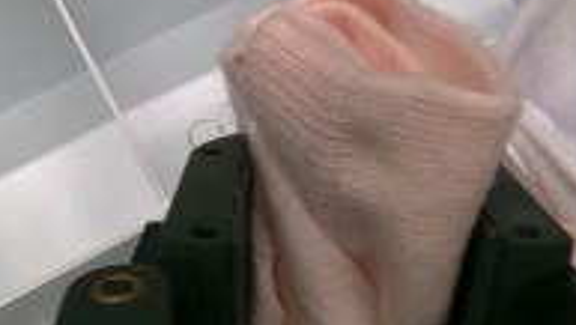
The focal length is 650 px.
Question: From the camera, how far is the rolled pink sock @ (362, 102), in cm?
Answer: Approximately 7.9 cm.

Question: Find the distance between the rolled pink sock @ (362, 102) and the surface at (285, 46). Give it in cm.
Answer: Looks like 1.5 cm.

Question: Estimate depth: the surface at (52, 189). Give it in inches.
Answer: Somewhere near 7.2 in.

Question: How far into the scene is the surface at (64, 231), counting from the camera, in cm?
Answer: Maybe 17.8 cm.

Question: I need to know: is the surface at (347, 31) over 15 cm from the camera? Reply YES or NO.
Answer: NO

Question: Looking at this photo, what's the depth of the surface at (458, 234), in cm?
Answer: Depth: 8.3 cm.

